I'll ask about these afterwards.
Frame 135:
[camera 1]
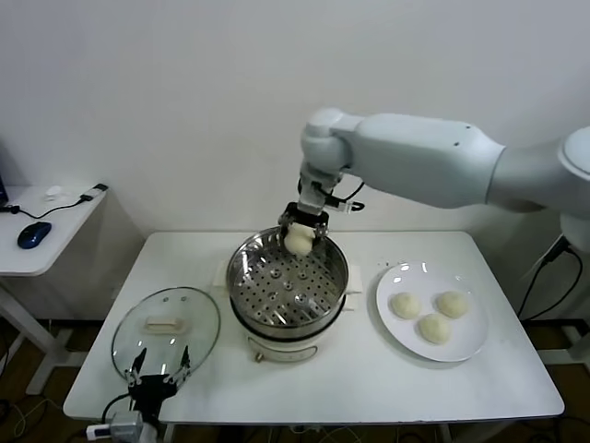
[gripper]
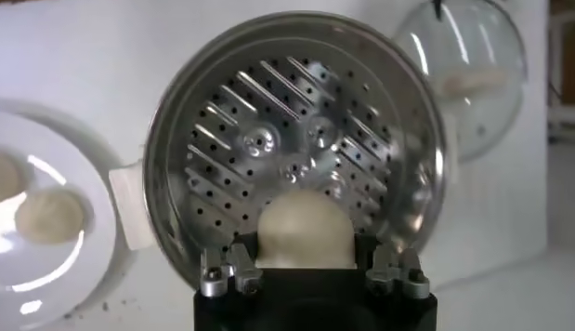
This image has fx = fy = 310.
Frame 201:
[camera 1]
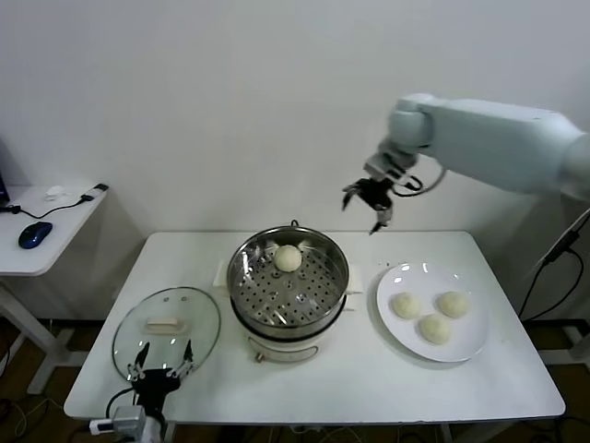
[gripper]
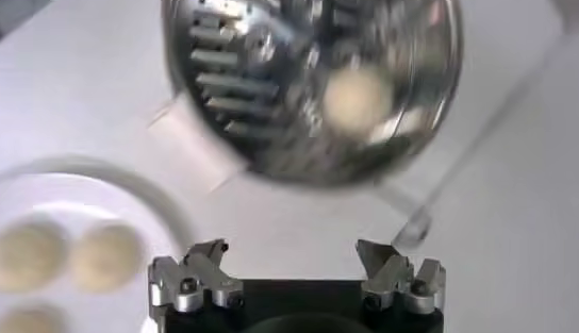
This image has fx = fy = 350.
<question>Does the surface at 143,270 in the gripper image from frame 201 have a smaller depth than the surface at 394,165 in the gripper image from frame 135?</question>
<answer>No</answer>
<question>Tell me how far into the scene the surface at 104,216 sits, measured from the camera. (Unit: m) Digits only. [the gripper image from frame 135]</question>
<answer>0.446</answer>
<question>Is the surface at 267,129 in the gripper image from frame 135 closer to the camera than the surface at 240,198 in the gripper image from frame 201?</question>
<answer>Yes</answer>
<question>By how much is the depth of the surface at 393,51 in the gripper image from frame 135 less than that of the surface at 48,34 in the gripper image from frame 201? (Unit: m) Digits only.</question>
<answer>0.146</answer>
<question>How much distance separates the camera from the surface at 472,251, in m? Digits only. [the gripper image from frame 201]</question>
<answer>0.581</answer>
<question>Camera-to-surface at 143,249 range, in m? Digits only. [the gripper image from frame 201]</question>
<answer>0.458</answer>
